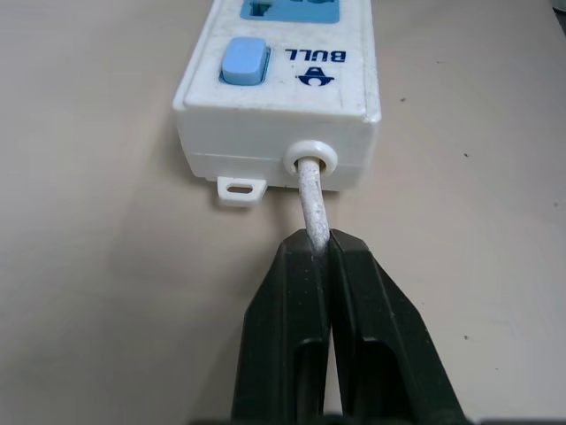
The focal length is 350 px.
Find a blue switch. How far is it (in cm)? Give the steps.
Pixel: (245, 60)
Edge pixels: (224, 58), (266, 64)
Apparent size = sqrt((266 - 224)^2 + (64 - 58)^2) = 42 px
Actual size: about 1.3 cm
Distance from the camera = focal length * actual size / apparent size = 350 * 1.3 / 42 = 10.8 cm
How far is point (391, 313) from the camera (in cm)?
6.5
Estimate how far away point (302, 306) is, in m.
0.07
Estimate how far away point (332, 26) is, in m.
0.12
